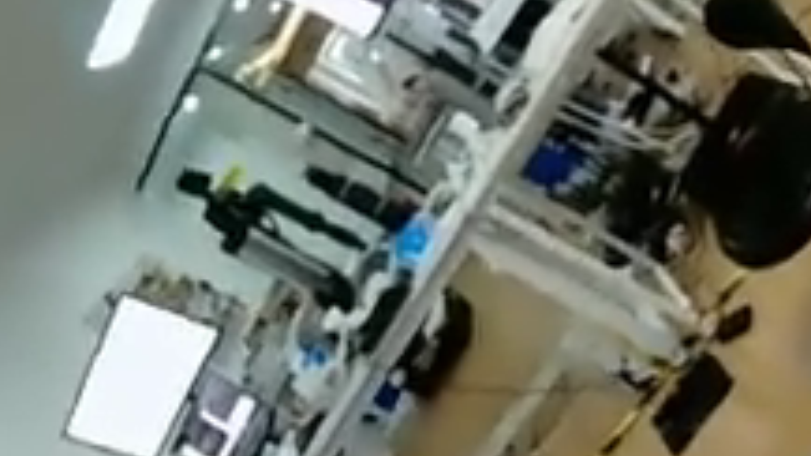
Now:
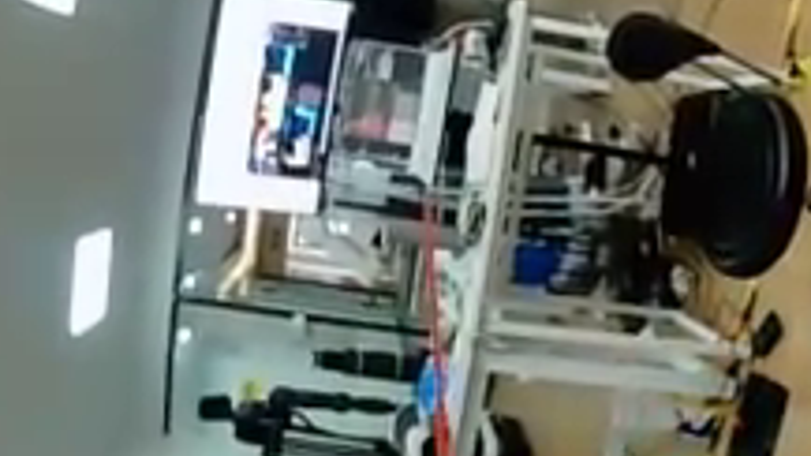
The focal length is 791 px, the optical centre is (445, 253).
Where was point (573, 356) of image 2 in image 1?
[548, 266]
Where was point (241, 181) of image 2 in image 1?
out of view
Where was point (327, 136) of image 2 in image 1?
out of view
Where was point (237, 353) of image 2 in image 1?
[234, 138]
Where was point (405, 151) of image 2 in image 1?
[475, 13]
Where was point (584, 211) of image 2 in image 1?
[613, 136]
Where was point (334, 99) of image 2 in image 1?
out of view
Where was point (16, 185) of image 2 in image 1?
out of view
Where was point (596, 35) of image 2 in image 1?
out of view
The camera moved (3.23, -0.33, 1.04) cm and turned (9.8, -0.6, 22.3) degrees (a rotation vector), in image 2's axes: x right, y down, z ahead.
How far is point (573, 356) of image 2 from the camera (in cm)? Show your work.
In image 1: (548, 266)
Lens distortion: small
Corrected for the turn = (548, 266) rotated by (-9.8, 0.6, -22.3) degrees = (581, 357)
Shift in x = 581 - 573 = 8 px, too small to triangulate
Depth ≈ 194.4 cm
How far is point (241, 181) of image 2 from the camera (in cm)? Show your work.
In image 1: out of view, so can't triangulate
Depth ≈ 212.8 cm
